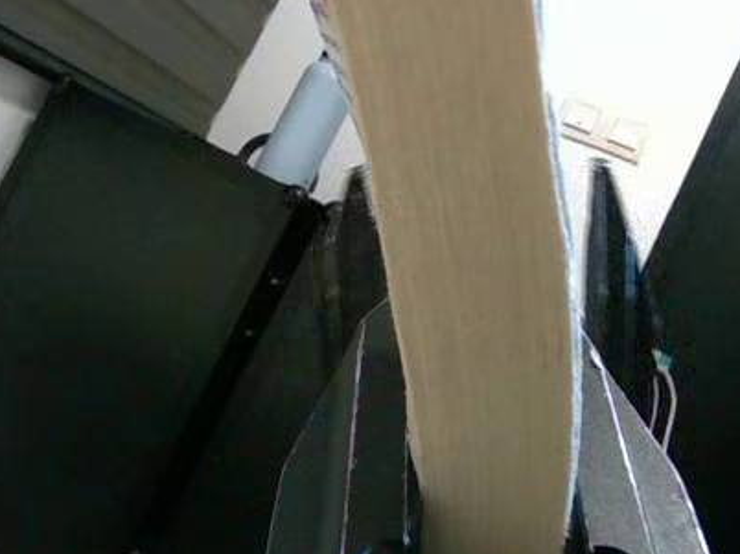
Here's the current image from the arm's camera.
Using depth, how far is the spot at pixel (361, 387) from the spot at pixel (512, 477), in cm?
My estimate is 1.9 cm.
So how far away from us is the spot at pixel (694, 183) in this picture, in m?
The camera is 1.090 m from the spot at pixel (694, 183).
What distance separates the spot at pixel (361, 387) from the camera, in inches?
3.1 in.
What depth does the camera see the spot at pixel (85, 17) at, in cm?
Maybe 105.9 cm.
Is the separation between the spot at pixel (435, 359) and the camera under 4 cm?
no
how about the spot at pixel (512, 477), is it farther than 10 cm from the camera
no
